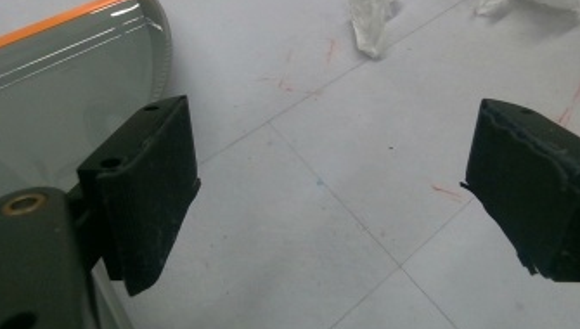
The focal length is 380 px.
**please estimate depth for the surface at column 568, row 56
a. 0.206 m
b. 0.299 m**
a

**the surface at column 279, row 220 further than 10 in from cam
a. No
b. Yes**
a

